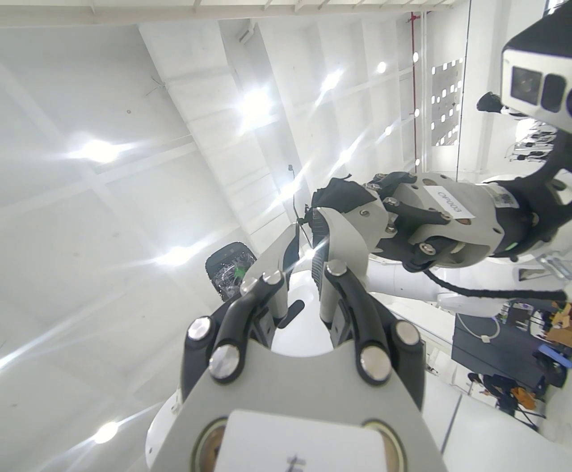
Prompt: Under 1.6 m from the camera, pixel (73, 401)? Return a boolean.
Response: False

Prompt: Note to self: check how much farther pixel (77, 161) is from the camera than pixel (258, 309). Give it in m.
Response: 1.68

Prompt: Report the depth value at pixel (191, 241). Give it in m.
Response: 2.57

